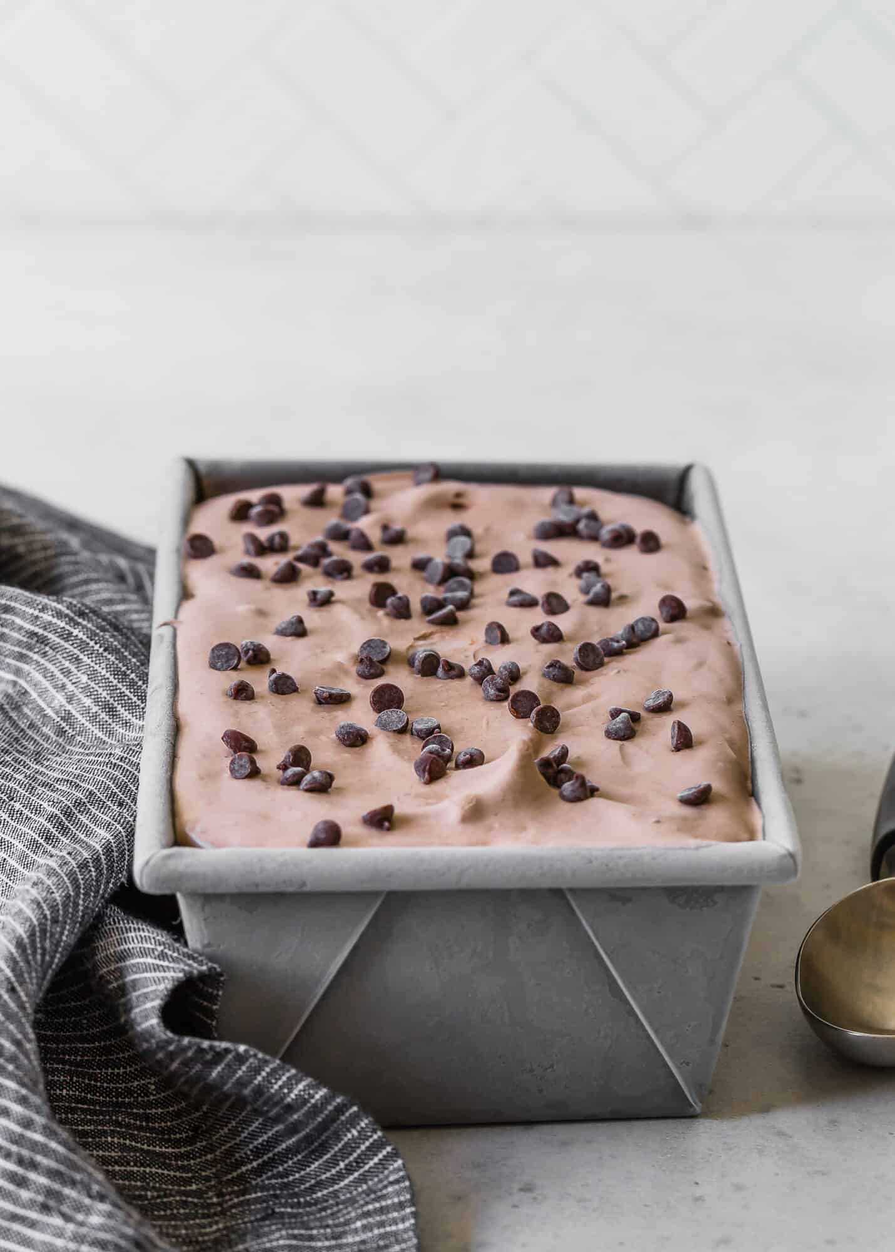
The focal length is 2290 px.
From where the picture was taken, the spot at 573,988 is about 45.9 centimetres away.
Taking depth into account, the metal loaf pan at pixel 470,920 and the spot at 723,873 are 5.0 centimetres apart.
The picture puts the metal loaf pan at a depth of 44.8 centimetres.
Taking depth into account, the spot at 579,991 and the spot at 263,797 are 7.4 centimetres apart.
The distance between the lens and the spot at 723,873 is 44.0 centimetres.
